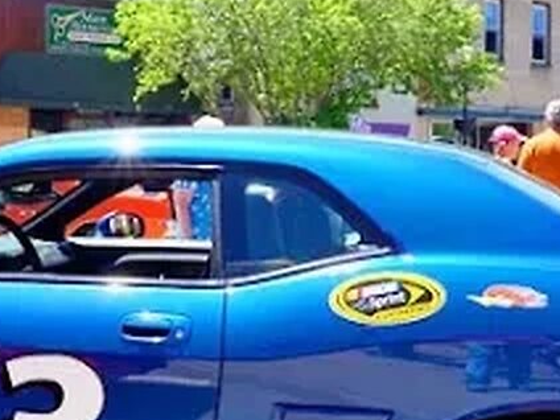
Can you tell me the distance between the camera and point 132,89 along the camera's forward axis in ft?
94.0

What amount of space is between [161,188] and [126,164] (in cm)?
54

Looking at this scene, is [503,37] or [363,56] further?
[503,37]

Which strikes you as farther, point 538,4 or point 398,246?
point 538,4

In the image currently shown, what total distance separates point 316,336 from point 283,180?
51 cm

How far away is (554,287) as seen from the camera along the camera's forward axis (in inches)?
136

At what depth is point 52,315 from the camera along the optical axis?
3709mm

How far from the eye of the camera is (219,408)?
11.6 feet

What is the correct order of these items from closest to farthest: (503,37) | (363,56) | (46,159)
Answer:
(46,159) → (363,56) → (503,37)

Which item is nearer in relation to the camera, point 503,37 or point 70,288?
point 70,288

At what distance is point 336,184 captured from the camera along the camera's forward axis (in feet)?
12.3

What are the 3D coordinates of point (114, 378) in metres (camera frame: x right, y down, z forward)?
(-0.45, 0.46, 3.61)

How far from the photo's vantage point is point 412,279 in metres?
3.52

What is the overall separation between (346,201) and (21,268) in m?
1.28

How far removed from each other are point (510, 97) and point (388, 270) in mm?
28234

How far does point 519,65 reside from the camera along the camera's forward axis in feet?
103

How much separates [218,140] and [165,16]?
74.0ft

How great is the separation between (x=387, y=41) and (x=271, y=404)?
22638 millimetres

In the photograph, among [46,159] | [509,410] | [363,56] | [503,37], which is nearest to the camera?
[509,410]

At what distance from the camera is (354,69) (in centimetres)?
2613

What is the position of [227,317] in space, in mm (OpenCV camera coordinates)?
(-140, 289, 3591)

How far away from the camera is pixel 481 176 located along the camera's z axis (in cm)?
378

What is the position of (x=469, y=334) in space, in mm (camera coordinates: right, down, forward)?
(481, 317, 3425)
